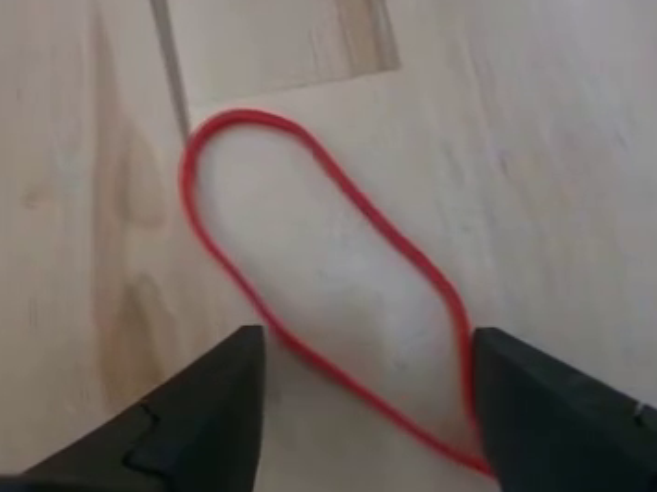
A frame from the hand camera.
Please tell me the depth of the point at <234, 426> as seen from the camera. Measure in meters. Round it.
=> Approximately 0.08m.
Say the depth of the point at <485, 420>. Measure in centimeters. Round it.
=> Approximately 10cm.
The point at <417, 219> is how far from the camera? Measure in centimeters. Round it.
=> Approximately 12cm.
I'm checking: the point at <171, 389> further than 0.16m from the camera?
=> No.
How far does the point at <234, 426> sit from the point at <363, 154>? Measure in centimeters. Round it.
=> Approximately 6cm.
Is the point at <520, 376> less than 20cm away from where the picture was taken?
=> Yes.
